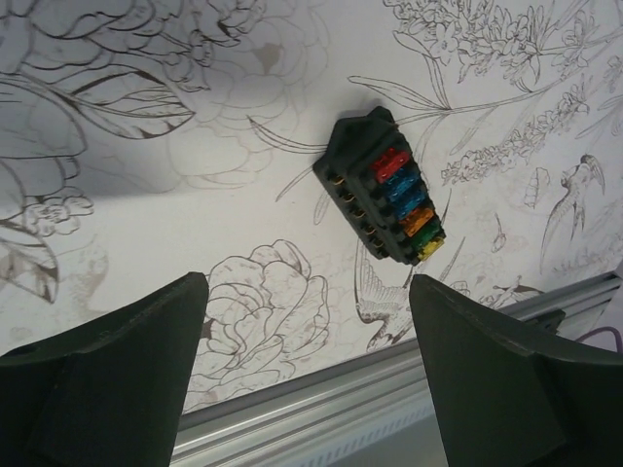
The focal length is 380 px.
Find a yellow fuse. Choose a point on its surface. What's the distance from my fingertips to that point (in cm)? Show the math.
Where the fingertips would meet: at (296, 280), depth ≈ 15.0 cm
Yellow fuse: at (433, 245), depth ≈ 24.1 cm
Ahead = object depth − fingertip depth = 24.1 − 15.0 = 9.1 cm
Right of the fingertips ≈ 8.3 cm
Down from the fingertips ≈ -1.1 cm
Total distance = √(ahead² + right² + down²) = √(9.1² + 8.3² + (-1.1)²) = 12.4 cm
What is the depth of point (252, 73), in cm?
16.5
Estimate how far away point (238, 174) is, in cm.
18.7
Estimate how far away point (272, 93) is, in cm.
17.5
